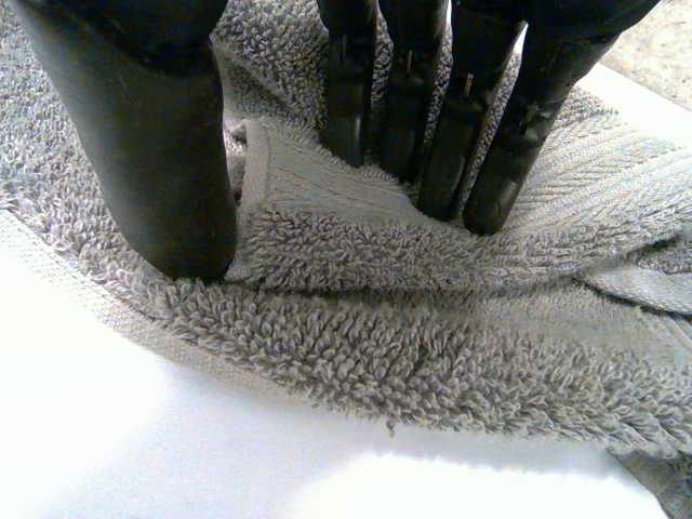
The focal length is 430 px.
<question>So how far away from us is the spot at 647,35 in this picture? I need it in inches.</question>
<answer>19.9</answer>
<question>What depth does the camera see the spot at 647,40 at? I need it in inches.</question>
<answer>20.0</answer>
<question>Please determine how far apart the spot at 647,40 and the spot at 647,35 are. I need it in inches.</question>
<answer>0.2</answer>
